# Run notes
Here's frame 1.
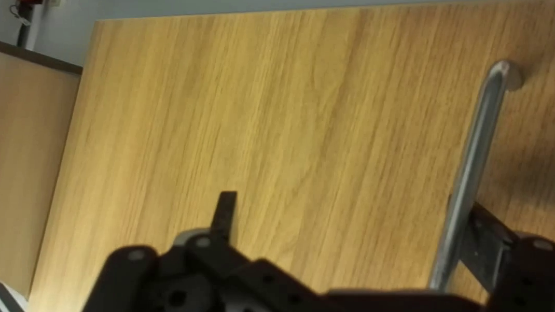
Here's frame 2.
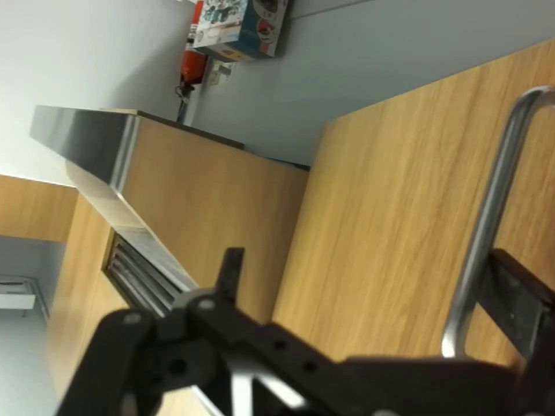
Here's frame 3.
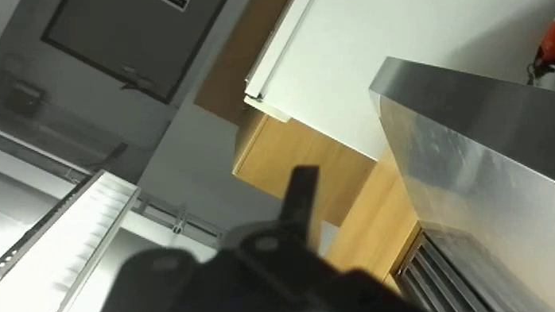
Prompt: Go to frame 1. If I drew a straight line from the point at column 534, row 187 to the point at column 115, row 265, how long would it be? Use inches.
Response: 7.2 inches

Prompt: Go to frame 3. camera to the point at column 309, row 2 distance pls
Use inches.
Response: 63.6 inches

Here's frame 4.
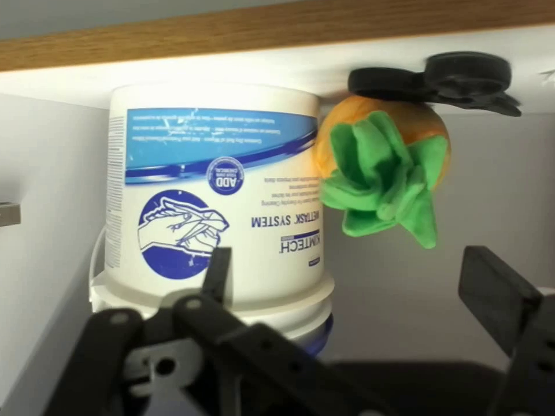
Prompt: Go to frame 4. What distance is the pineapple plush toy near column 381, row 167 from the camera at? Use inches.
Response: 7.9 inches

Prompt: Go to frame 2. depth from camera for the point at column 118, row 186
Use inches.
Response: 16.2 inches

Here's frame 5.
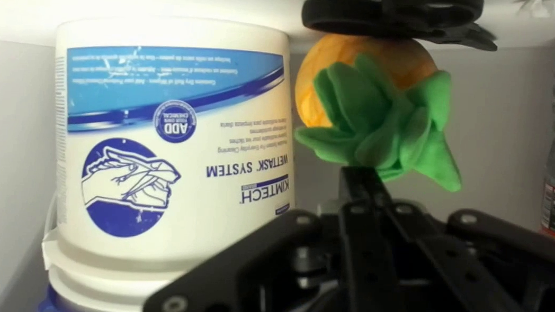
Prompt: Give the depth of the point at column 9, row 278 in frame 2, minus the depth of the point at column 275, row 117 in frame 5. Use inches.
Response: 112.0 inches

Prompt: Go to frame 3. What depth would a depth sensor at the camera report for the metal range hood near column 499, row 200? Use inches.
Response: 23.1 inches

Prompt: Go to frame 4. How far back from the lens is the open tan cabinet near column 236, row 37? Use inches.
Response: 7.2 inches

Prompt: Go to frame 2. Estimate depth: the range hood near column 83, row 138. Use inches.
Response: 20.9 inches

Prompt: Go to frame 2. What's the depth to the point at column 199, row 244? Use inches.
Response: 17.8 inches

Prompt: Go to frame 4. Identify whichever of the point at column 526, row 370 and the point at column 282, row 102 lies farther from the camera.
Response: The point at column 282, row 102

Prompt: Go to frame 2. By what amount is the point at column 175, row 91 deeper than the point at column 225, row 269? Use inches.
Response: 61.6 inches

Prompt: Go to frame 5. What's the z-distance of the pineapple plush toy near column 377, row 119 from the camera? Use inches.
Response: 6.8 inches

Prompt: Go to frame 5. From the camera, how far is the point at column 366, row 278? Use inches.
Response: 3.5 inches

